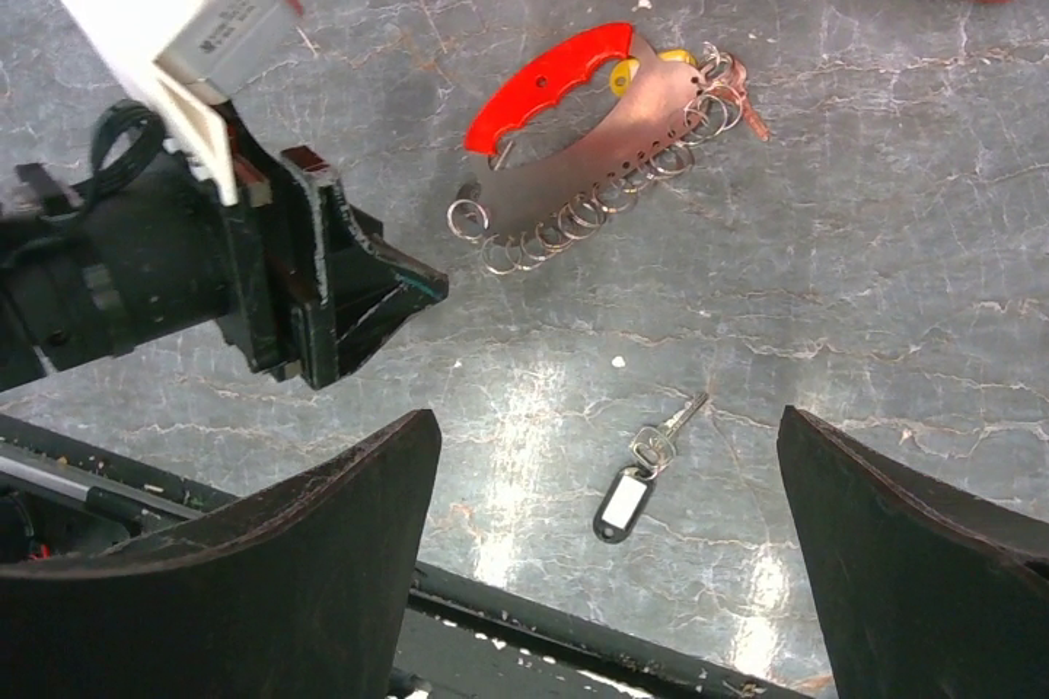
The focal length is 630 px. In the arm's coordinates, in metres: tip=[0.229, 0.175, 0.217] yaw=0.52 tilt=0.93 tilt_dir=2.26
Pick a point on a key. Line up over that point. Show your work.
Key: pixel (654, 450)
Spot straight below the gripper: (691, 391)
Offset right in the picture ≈ -0.021 m
Offset up in the picture ≈ -0.033 m
Picture right, in the arm's axes = (cos(yaw), sin(yaw)) = (cos(0.52), sin(0.52)) = (0.868, 0.497)
Picture up, in the arm's axes = (-sin(yaw), cos(yaw)) = (-0.497, 0.868)
Move = offset right * picture right + offset up * picture up = -0.021 * (0.868, 0.497) + (-0.033) * (-0.497, 0.868) = (-0.002, -0.039) m
Goal = tip + move = (0.229, 0.175) + (-0.002, -0.039) = (0.227, 0.136) m
Length of the move = sqrt((-0.002)^2 + (-0.039)^2) = 0.039 m
Lined up before moving (within 0.02 m)? 0.039 >= 0.02, so no
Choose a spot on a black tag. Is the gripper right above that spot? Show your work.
Black tag: pixel (624, 503)
Spot straight below the gripper: (691, 391)
Offset right in the picture ≈ -0.039 m
Offset up in the picture ≈ -0.063 m
Picture right, in the arm's axes = (cos(yaw), sin(yaw)) = (cos(0.52), sin(0.52)) = (0.868, 0.497)
Picture up, in the arm's axes = (-sin(yaw), cos(yaw)) = (-0.497, 0.868)
Move = offset right * picture right + offset up * picture up = -0.039 * (0.868, 0.497) + (-0.063) * (-0.497, 0.868) = (-0.003, -0.074) m
Goal = tip + move = (0.229, 0.175) + (-0.003, -0.074) = (0.226, 0.101) m
Length of the move = sqrt((-0.003)^2 + (-0.074)^2) = 0.074 m
Lined up (within 0.02 m)? 0.074 >= 0.02, so no
